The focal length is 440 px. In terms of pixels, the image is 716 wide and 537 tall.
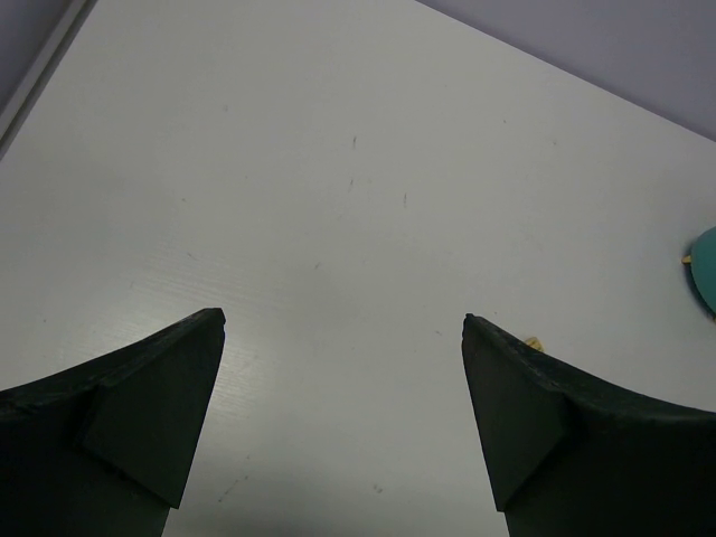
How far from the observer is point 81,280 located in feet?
1.194

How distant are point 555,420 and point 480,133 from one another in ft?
1.765

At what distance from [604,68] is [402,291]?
49.4cm

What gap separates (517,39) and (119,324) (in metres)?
0.634

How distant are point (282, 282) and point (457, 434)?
0.737 feet

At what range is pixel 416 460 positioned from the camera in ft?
1.335

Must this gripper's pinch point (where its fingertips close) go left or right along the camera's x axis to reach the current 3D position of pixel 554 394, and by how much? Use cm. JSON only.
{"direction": "right", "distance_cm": 4.2}

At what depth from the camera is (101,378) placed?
0.086 metres

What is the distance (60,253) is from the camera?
365mm

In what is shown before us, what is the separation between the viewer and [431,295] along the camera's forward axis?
465 mm

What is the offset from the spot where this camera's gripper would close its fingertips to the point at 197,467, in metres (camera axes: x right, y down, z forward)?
(-0.123, 0.139, 0.200)

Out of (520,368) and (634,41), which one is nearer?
(520,368)

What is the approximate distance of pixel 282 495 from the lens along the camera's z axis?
0.363m

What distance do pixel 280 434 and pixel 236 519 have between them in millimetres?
71

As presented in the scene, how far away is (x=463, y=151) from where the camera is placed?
54.1 cm

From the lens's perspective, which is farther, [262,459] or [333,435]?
[333,435]

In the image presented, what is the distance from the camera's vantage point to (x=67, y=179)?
384mm

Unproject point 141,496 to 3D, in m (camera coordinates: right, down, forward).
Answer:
(-0.047, 0.049, 0.095)

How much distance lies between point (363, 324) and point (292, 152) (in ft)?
0.642

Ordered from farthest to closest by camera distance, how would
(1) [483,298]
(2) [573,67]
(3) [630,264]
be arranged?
(2) [573,67] → (3) [630,264] → (1) [483,298]

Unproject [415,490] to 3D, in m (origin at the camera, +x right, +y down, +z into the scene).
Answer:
(0.053, 0.199, 0.398)

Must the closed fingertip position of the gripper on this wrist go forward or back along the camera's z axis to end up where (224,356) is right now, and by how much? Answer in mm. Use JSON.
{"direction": "forward", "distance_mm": 233}

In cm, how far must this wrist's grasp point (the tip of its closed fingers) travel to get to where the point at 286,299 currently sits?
27.2

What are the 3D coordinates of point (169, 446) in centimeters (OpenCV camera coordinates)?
(-4.7, 4.3, 10.8)

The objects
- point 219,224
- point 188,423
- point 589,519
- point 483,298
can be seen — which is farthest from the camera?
point 483,298

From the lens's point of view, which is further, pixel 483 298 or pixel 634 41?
pixel 634 41

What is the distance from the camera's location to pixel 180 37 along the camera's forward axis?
1.525 feet
